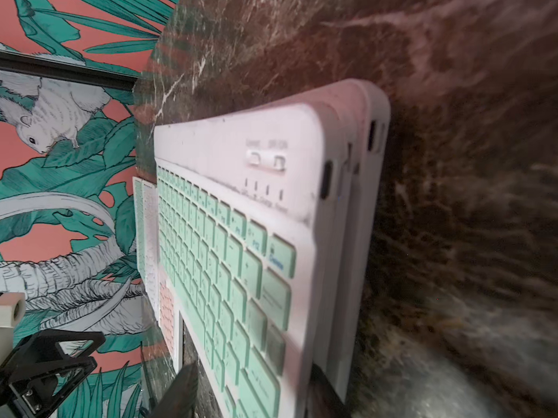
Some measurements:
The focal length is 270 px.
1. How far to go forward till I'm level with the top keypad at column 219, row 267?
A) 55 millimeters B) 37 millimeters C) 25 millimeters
A)
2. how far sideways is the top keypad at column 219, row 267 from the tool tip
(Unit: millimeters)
Left 15 millimeters
